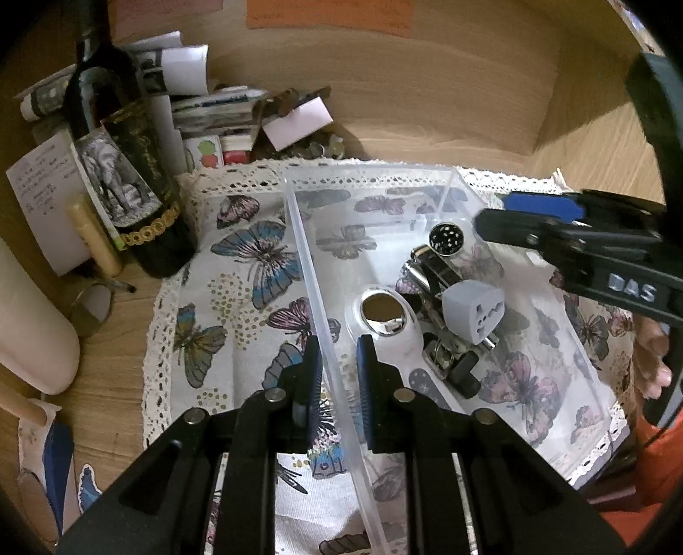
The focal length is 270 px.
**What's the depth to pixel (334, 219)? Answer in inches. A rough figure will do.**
It's 10in away.

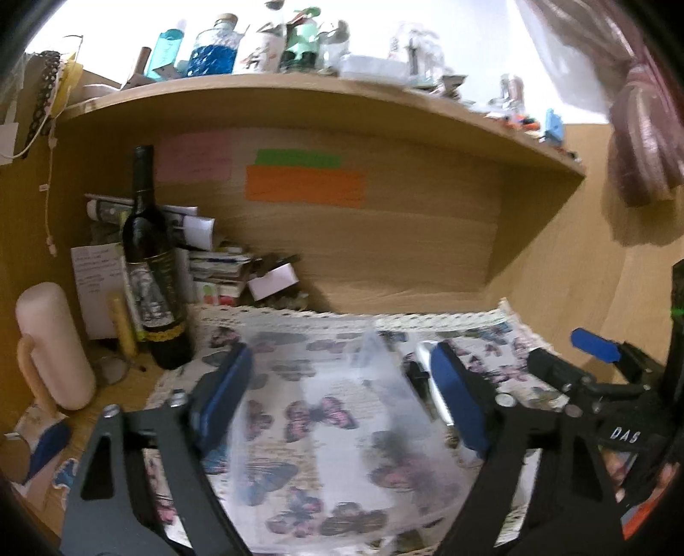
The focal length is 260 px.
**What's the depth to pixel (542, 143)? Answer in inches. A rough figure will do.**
It's 9in away.

